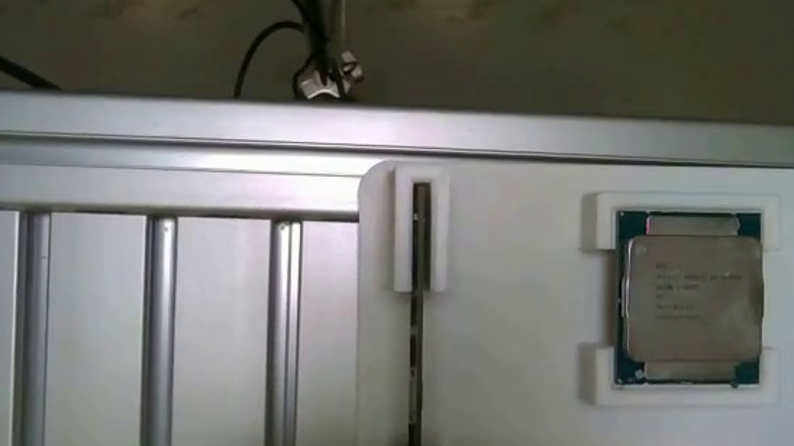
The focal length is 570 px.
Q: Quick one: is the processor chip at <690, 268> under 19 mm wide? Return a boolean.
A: false
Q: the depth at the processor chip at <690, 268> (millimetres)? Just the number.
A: 169
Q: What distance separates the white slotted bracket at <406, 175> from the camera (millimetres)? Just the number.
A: 156
